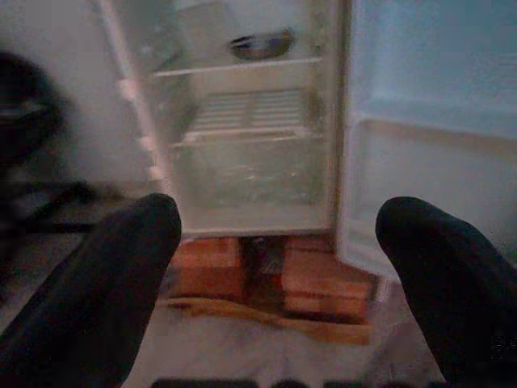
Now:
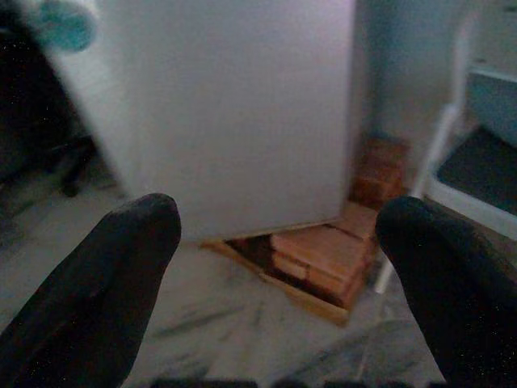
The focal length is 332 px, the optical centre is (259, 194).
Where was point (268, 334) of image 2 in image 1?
[303, 378]
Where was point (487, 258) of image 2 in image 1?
on the gripper
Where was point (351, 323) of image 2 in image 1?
[371, 338]
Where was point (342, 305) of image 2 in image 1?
[362, 322]
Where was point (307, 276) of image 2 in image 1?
[322, 308]
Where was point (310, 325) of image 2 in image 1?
[337, 354]
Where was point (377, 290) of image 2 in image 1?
[380, 299]
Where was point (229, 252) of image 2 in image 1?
[231, 310]
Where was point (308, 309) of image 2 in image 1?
[329, 339]
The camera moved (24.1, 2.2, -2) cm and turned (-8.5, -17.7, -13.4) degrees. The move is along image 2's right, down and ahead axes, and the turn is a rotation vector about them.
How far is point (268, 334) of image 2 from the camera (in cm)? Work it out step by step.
Match in image 1: (303, 378)
Lens distortion: small
Without the rotation = (303, 378) rotated by (8.5, 17.7, 13.4) degrees = (367, 345)
Parallax in x = 367 − 268 = 99 px
Pixels from centre = 367 − 259 = 108 px
Depth = (focal length × move right − pixels from centre × move ahead) ÷ parallax = (332 × 24.1 − 108 × (-2)) ÷ 99 = (8001.2 − (-216)) ÷ 99 = 8217.2 ÷ 99 = 83.0 cm
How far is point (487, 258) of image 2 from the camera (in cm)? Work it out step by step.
Match in image 1: it moves with the camera, so can't triangulate
Estimated depth ≈ 6.5 cm
